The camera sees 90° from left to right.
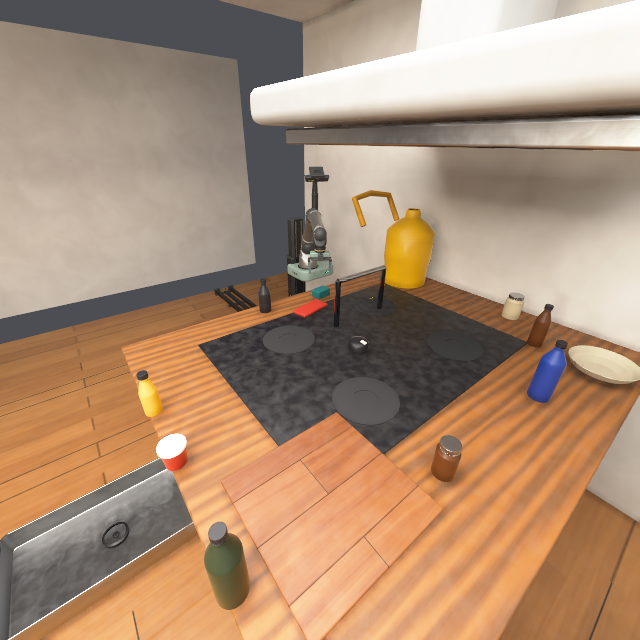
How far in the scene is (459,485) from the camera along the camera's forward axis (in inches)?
36.83

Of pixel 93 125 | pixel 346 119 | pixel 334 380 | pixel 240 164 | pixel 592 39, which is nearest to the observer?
pixel 592 39

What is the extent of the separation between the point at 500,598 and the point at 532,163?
1876 millimetres

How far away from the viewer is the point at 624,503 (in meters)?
1.75

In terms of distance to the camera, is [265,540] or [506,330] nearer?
[265,540]

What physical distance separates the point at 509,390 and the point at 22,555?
2.41 m

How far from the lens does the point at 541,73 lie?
21.94 inches

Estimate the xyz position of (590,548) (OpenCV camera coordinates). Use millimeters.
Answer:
(1377, 1163, 1615)

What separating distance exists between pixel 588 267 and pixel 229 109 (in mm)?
4443

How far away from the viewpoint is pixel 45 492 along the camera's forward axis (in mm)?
1839

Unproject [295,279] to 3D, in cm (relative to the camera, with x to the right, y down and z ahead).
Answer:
(-20.7, -34.2, 267.7)

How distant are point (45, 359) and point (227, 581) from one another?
10.918 feet

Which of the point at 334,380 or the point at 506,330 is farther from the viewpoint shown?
the point at 506,330

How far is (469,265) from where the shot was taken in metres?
2.10

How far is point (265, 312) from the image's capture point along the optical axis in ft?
6.08

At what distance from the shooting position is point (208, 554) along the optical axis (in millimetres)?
611

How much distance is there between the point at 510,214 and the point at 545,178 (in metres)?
0.23

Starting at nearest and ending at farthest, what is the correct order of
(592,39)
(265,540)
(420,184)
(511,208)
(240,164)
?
(592,39), (265,540), (511,208), (420,184), (240,164)

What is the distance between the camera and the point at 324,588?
27.79 inches

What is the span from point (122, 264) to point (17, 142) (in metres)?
1.50

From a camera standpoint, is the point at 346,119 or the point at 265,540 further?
the point at 346,119

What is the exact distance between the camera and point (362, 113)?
35.20 inches

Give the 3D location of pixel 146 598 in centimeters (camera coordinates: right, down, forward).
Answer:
(-77.6, 124.5, 141.9)
